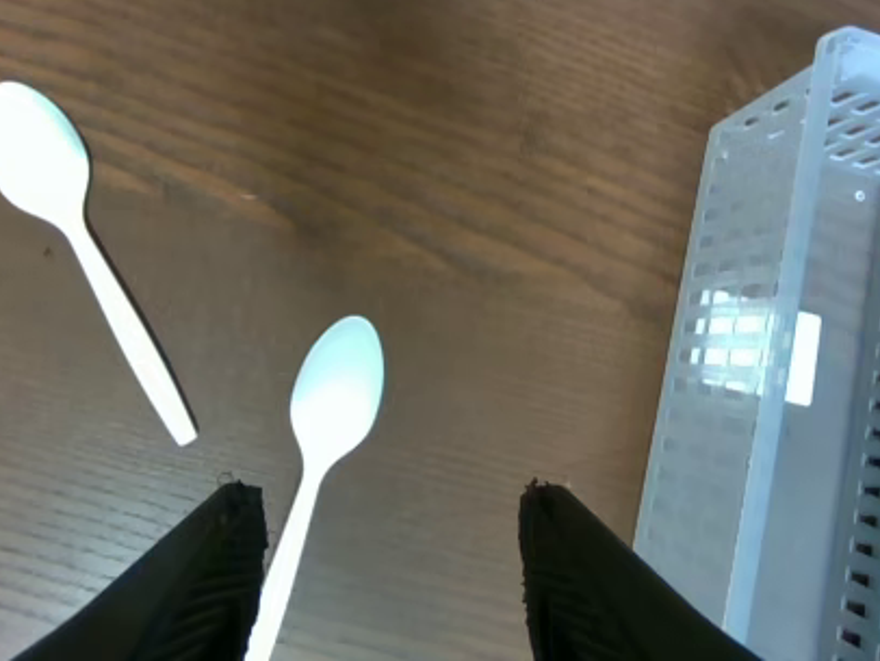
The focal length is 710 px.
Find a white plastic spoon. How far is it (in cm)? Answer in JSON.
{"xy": [29, 141], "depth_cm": 29.1}
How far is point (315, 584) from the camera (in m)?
0.299
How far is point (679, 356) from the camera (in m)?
0.327
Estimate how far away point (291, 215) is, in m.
0.311
